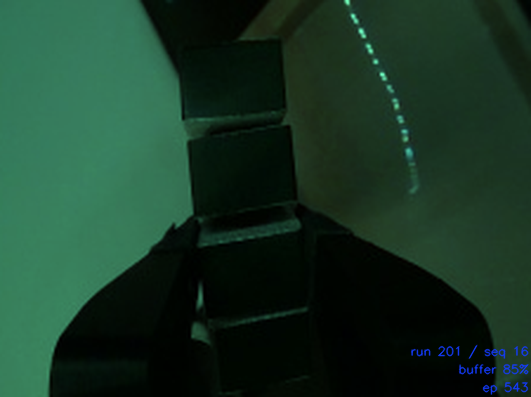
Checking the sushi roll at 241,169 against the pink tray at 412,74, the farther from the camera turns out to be the pink tray.
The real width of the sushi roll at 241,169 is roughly 3 cm.
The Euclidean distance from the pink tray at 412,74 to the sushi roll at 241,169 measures 14 cm.
